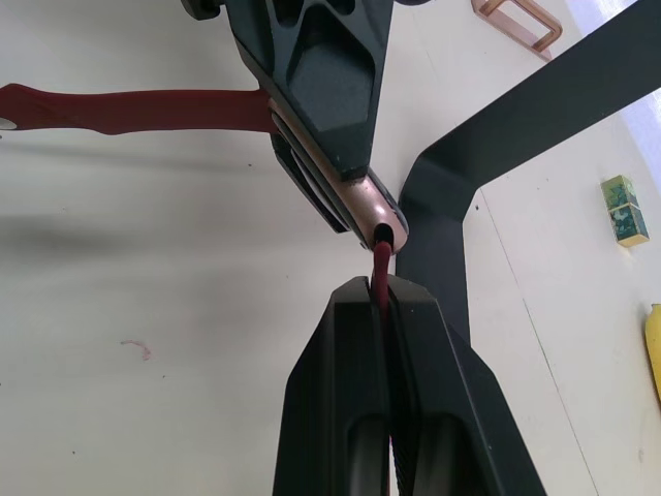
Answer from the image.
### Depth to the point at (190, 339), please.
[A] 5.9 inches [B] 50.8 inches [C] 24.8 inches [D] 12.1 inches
A

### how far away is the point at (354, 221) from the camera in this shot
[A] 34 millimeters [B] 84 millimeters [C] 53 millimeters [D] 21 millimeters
B

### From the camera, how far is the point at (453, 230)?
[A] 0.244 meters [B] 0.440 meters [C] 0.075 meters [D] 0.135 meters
A

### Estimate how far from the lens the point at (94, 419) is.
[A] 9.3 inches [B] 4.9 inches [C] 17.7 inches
B

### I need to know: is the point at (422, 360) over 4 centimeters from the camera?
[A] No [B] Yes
B

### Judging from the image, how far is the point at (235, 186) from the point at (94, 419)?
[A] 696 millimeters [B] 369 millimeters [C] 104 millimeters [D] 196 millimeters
C

